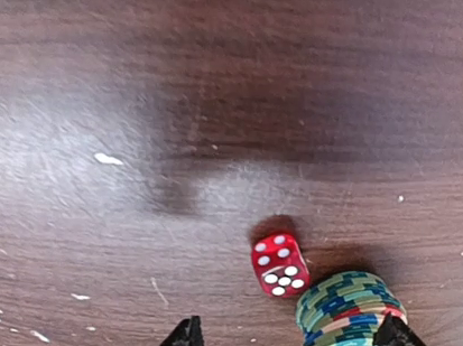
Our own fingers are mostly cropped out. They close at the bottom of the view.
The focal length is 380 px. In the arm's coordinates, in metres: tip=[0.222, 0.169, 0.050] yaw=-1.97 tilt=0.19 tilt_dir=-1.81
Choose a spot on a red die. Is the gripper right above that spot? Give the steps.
Red die: at (278, 264)
Spot straight below the gripper: (275, 272)
Offset right in the image ~ 0.002 m
Offset up in the image ~ 0.002 m
Image right, in the arm's axes = (cos(yaw), sin(yaw)) = (cos(-1.97), sin(-1.97)) = (-0.389, -0.921)
Image up, in the arm's axes = (-sin(yaw), cos(yaw)) = (0.921, -0.389)
Move = offset right * image right + offset up * image up = 0.002 * (-0.389, -0.921) + 0.002 * (0.921, -0.389) = (0.001, -0.003) m
Target = tip + move = (0.222, 0.169) + (0.001, -0.003) = (0.223, 0.166) m
Distance to move = sqrt(0.001**2 + (-0.003)**2) = 0.003 m
Lined up (within 0.02 m)? 0.003 < 0.02, so yes
